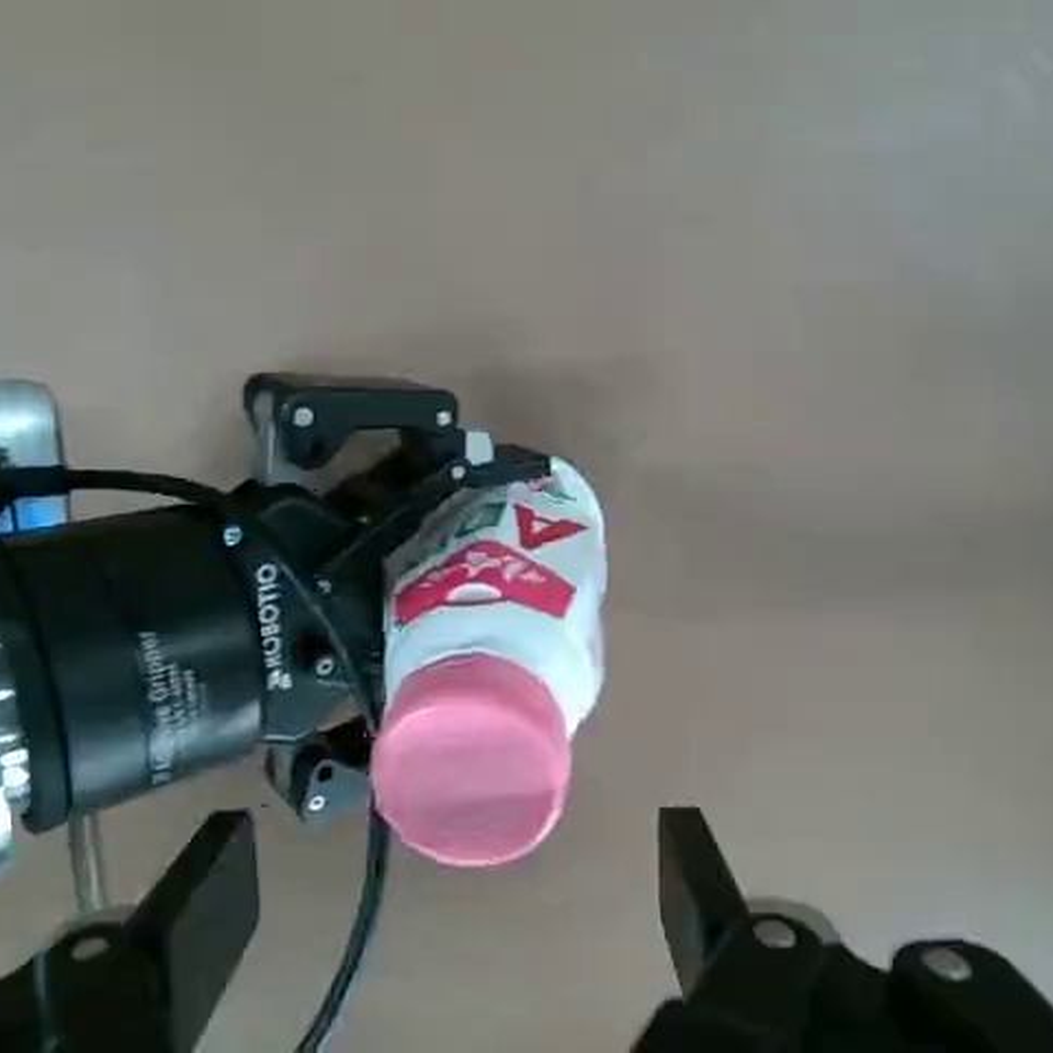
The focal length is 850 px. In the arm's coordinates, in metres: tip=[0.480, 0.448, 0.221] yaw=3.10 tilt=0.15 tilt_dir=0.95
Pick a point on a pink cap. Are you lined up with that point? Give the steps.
Pink cap: at (472, 766)
Where the gripper would land: (472, 789)
Gap right in the picture ≈ 0.000 m
Gap up in the picture ≈ 0.005 m
Picture right, in the arm's axes = (cos(yaw), sin(yaw)) = (cos(3.10), sin(3.10)) = (-0.999, 0.042)
Picture up, in the arm's axes = (-sin(yaw), cos(yaw)) = (-0.042, -0.999)
Move = gap right × picture right + gap up × picture up = 0.000 × (-0.999, 0.042) + 0.005 × (-0.042, -0.999) = (0.000, -0.005) m
Target = tip + move = (0.480, 0.448) + (0.000, -0.005) = (0.480, 0.443) m
Length of the move = √(0.000² + (-0.005)²) = 0.005 m
Lined up (within 0.02 m)? 0.005 < 0.02, so yes
